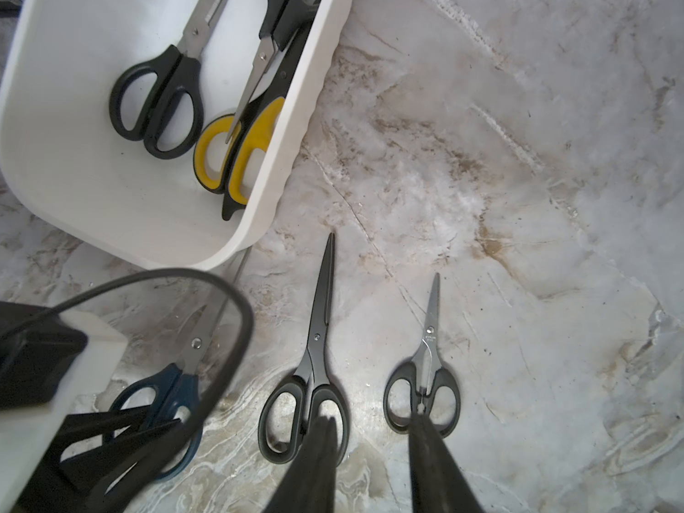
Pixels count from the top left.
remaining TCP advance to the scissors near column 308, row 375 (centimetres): 12
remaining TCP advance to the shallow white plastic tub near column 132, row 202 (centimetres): 18
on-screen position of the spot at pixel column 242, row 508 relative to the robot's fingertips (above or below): below
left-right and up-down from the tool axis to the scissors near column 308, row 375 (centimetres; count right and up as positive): -5, -10
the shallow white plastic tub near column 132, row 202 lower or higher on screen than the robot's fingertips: higher
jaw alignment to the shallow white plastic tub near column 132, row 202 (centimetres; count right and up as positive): -20, +1
